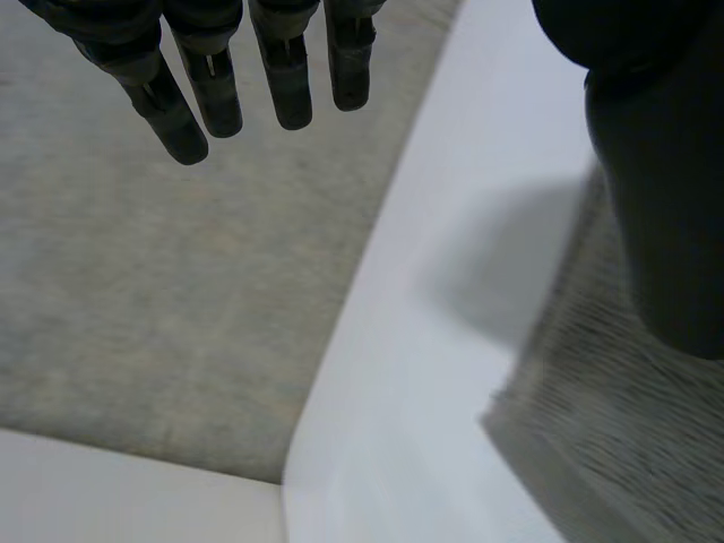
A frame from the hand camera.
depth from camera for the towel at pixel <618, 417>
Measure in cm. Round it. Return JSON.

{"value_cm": 14}

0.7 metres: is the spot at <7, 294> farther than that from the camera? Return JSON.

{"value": false}

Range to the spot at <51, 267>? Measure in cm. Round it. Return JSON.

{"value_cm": 43}

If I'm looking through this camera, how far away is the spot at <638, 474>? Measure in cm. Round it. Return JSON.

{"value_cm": 13}

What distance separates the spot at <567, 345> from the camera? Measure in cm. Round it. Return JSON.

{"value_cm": 17}

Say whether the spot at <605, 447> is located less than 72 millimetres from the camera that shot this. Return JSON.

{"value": false}

